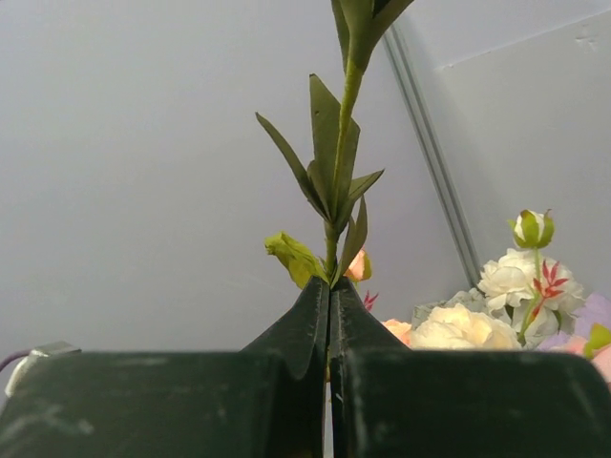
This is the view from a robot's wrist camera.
Q: how far away is the surface at column 373, row 216 from the camera in this shot
A: approx. 0.850 meters
Q: how far away is the surface at column 367, row 101 from the camera in this shot
A: approx. 0.827 meters
Q: how far away is the surface at column 308, row 210 from the camera in this shot
A: approx. 0.805 meters
Q: how far away is the surface at column 240, row 356 from the camera in this shot
A: approx. 0.035 meters
Q: how far away is the surface at column 499, row 359 from the camera in this shot
A: approx. 0.032 meters
Q: how far away is the surface at column 396, row 229 from the camera in this shot
A: approx. 0.873 meters
Q: Depth estimate for the surface at column 460, row 236, please.
A: approx. 0.913 meters
Q: What's the as-the-crow-flies distance from the surface at column 460, row 236 to the surface at column 499, row 359?
A: approx. 0.943 meters
